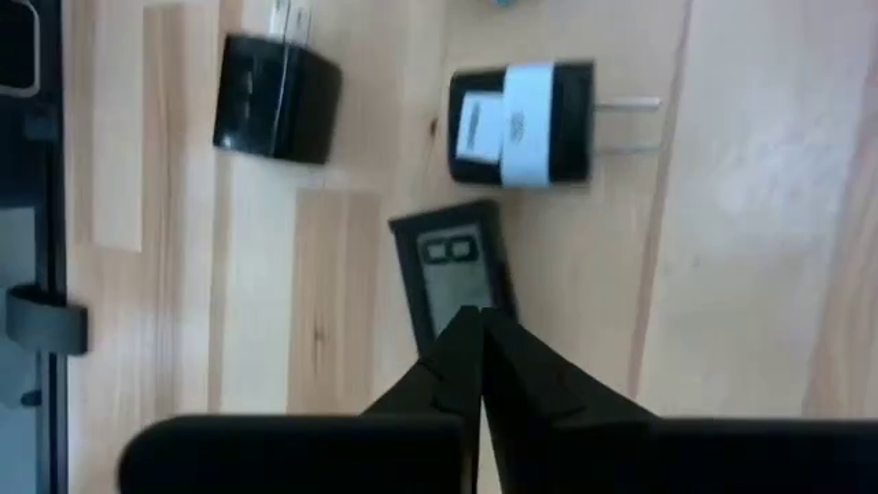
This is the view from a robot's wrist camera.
Q1. Not the length, the width: how wide is the black charger block at x=279, y=80?
A1. About 0.039m.

Q2. Estimate the distance from the camera to the black charger block at x=279, y=80.
A2. About 0.143m.

